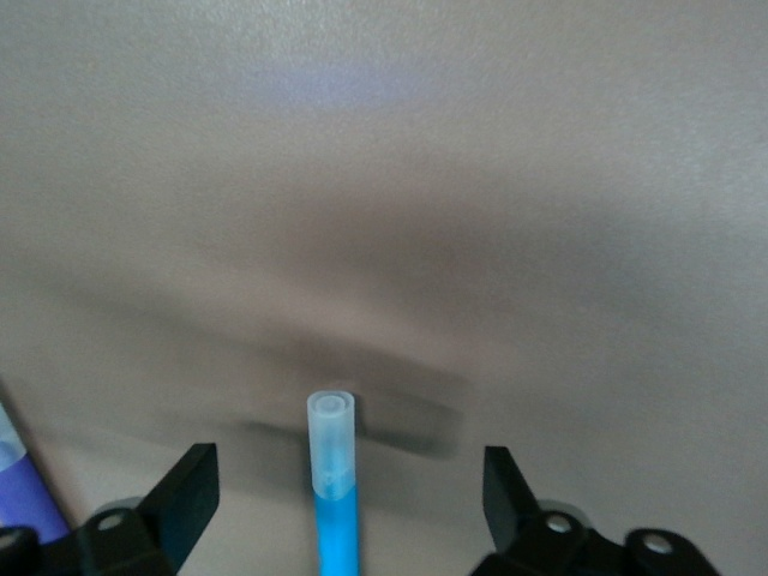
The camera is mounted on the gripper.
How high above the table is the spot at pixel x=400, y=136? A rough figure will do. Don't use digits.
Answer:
zero centimetres
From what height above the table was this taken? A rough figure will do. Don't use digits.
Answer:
fourteen centimetres
